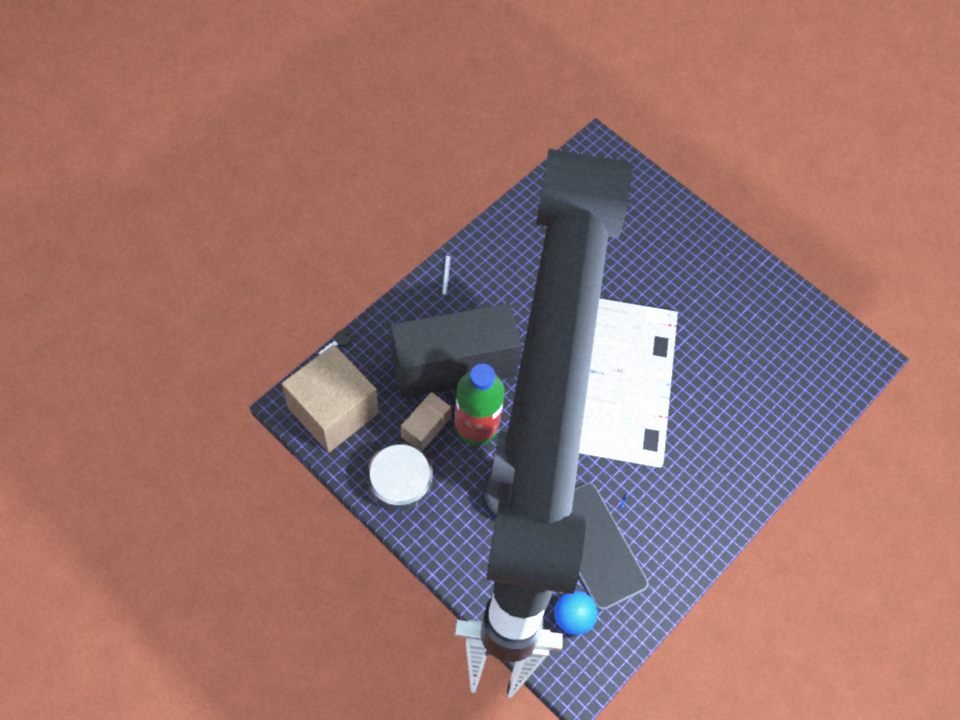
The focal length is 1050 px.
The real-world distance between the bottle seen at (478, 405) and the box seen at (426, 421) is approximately 0.1 m.
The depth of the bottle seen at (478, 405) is 1.3 m.
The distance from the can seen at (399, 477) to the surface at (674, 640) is 1.0 m.
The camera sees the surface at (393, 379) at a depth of 1.5 m.
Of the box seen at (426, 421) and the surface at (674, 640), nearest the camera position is the box seen at (426, 421).
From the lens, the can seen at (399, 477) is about 1.4 m away.
